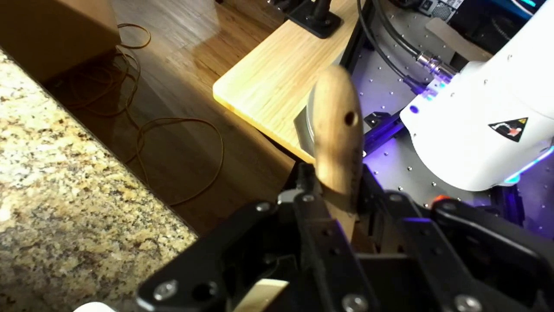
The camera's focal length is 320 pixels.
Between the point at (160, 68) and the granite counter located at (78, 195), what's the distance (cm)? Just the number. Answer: 135.0
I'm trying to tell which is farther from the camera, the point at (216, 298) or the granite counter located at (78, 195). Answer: granite counter located at (78, 195)
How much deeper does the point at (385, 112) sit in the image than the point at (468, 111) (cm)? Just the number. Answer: 10.5
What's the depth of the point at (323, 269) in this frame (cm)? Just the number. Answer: 8.3
